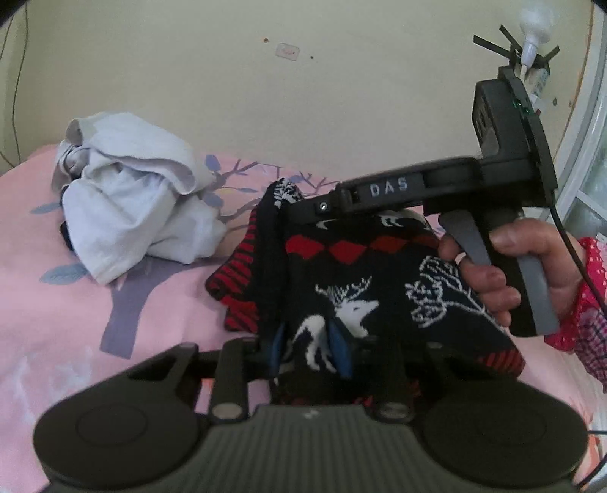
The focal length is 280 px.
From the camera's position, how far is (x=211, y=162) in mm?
394

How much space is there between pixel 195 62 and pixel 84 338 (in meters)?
0.39

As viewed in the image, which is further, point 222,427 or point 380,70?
point 380,70

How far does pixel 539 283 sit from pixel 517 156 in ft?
0.26

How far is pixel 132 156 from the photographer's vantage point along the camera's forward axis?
0.17 meters

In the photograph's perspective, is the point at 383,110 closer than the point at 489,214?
No

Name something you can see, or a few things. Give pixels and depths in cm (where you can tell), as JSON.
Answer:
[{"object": "crumpled pale blue garment", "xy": [133, 205], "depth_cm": 17.1}, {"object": "small black sweater", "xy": [353, 281]}, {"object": "pink bed sheet", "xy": [57, 322]}]

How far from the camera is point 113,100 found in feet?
1.03

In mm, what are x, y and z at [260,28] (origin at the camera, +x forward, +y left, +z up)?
(306, 72, 341)

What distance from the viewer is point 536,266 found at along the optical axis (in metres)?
0.13

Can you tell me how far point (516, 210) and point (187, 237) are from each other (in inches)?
8.96

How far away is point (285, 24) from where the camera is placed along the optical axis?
30.9 centimetres

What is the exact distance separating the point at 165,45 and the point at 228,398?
459 mm

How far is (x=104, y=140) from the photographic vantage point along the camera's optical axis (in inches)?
6.65

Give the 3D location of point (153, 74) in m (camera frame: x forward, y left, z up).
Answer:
(0.311, 0.236, 0.283)

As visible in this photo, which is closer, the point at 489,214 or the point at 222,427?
the point at 222,427

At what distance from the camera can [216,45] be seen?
1.016 feet

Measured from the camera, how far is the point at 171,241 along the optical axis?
0.20m
